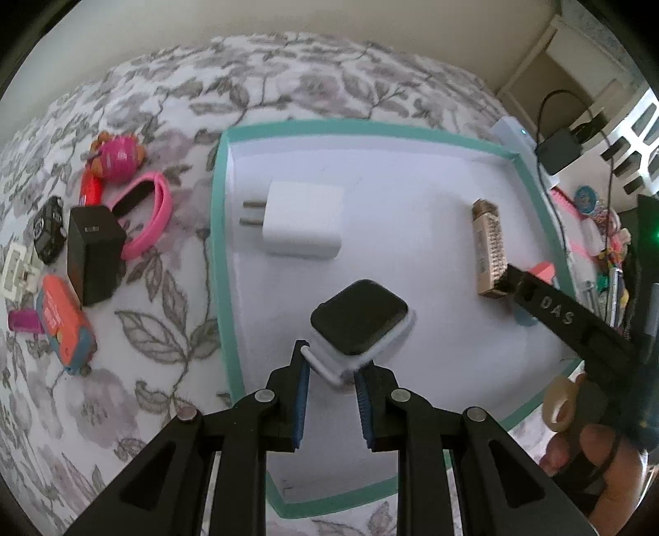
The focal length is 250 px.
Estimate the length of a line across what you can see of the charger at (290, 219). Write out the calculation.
Real size ≈ 4.1 cm
Edges: (288, 255), (294, 182)
Size in pixels = √((294 - 288)² + (255 - 182)²) = 73 px
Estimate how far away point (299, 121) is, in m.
0.142
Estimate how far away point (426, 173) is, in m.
0.184
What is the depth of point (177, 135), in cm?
15.9
